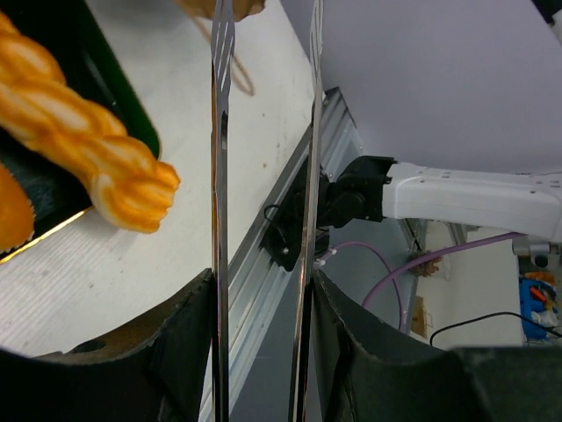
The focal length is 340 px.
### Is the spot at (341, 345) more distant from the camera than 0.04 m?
Yes.

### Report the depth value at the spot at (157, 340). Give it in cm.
Roughly 7.6 cm from the viewpoint.

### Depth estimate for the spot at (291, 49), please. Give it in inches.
22.6 in, roughly.

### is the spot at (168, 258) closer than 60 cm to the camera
Yes.

